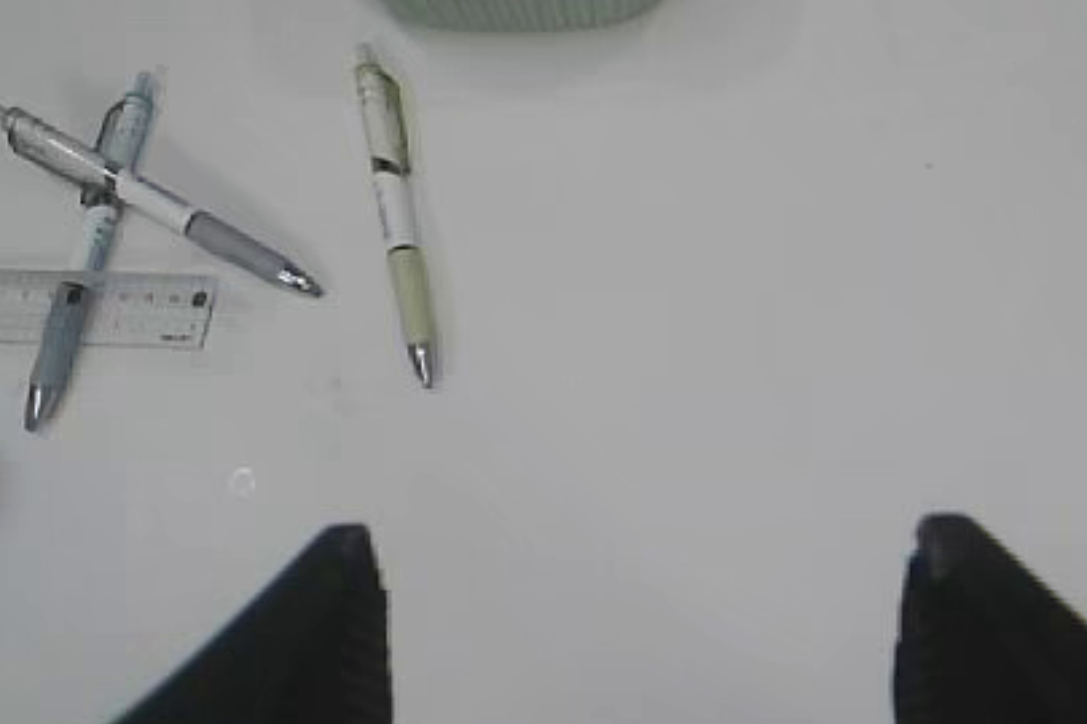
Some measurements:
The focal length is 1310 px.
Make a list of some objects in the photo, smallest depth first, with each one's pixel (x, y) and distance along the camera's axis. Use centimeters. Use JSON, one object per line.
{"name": "pen", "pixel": [124, 130], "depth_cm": 52.5}
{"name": "pen", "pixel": [377, 89], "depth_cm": 52.6}

